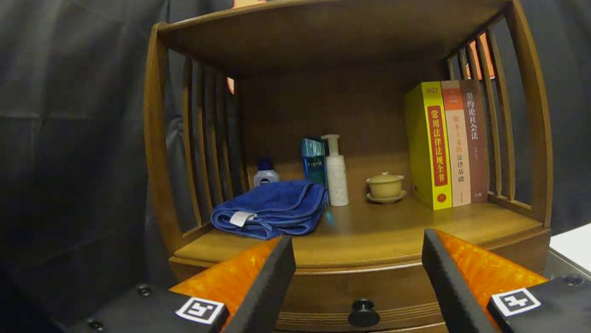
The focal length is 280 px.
For the closed drawer at 357,295 versus the spot at pixel 311,213, closer to the camera is the closed drawer at 357,295.
The range from the camera to the counter at 391,229 is 44.2 cm.
Between the home-style wooden cabinet at 348,148 and the folded blue towel at 269,208, the lens is nearest to the folded blue towel.
Out of the spot at pixel 499,156 and the spot at pixel 546,24, closest to the camera is the spot at pixel 499,156.
The estimated depth of the spot at pixel 207,127 from the camera is 56.9 cm.
Comparing the spot at pixel 469,8 with the spot at pixel 165,274, the object at greater depth is the spot at pixel 165,274.
Judging by eye, the spot at pixel 338,105 is 68.6 cm from the camera.
